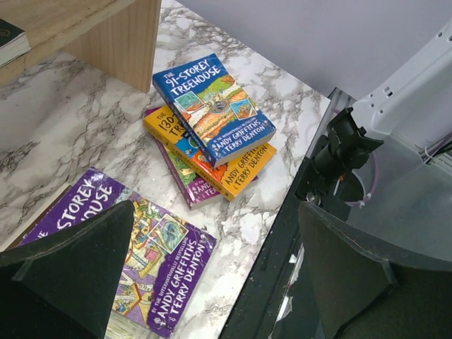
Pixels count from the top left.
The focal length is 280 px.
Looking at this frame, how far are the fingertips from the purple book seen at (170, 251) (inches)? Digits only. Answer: 8.9
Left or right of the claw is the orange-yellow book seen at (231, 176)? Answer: right
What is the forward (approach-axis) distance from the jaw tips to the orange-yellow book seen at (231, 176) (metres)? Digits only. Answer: 0.199
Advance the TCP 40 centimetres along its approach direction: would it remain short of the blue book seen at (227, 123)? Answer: no
